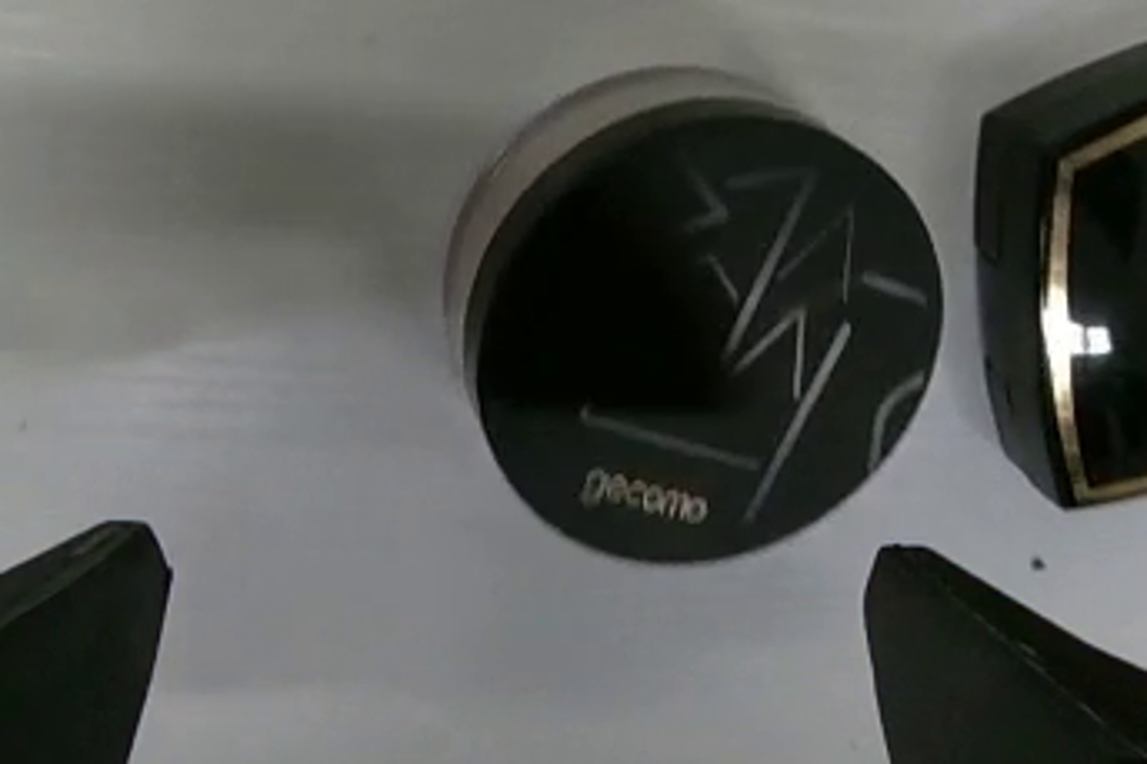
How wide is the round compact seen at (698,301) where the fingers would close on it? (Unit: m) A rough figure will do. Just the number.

0.06

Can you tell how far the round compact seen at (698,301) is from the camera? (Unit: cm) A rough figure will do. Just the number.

16

